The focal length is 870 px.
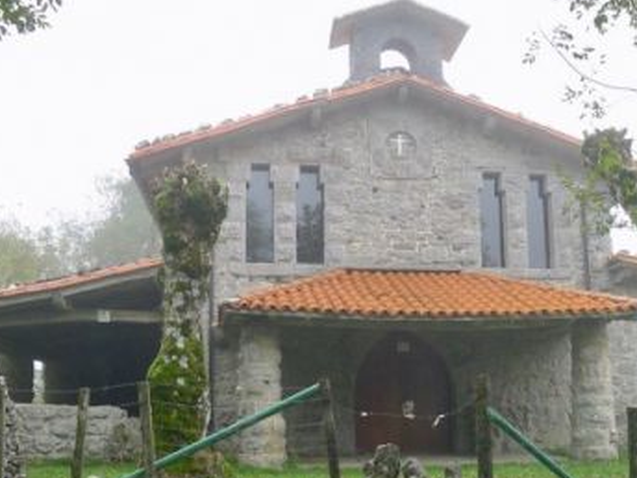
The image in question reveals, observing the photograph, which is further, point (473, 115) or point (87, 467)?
point (473, 115)

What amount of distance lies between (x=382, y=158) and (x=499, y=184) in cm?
265

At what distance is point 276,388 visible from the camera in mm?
14249

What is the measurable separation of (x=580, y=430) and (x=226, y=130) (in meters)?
8.78

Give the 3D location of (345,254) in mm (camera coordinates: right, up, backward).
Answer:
(550, -324, -17499)

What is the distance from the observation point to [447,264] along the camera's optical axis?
58.2 ft

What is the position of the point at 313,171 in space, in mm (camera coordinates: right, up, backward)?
(-83, 1384, -18042)

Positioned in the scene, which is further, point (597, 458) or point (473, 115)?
point (473, 115)

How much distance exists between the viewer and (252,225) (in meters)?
17.6

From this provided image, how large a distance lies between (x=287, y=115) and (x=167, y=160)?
8.57ft

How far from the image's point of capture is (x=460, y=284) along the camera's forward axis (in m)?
16.6

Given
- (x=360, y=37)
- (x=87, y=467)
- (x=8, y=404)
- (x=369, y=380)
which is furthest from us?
(x=360, y=37)

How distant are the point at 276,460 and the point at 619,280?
878 cm

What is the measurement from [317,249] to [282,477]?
6104 millimetres

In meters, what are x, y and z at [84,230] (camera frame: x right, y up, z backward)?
(-11.72, 0.37, -44.41)

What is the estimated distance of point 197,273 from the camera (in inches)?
470

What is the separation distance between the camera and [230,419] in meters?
15.7

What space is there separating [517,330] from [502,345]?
1.36 ft

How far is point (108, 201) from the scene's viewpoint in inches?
1766

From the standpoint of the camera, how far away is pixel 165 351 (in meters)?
11.4

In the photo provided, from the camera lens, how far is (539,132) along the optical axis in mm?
18405

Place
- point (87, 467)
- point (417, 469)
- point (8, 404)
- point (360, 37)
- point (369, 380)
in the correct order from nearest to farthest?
point (417, 469) < point (8, 404) < point (87, 467) < point (369, 380) < point (360, 37)

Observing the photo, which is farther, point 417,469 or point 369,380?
point 369,380
